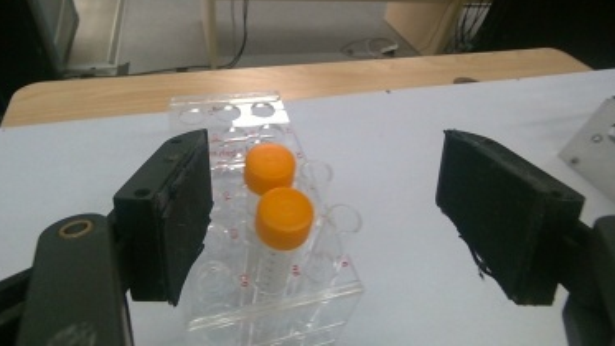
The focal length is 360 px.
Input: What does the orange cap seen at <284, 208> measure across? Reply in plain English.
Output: The true width of the orange cap seen at <284, 208> is 2 centimetres.
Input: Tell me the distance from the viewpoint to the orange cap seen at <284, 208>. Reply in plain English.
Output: The photo places the orange cap seen at <284, 208> at a depth of 13 centimetres.
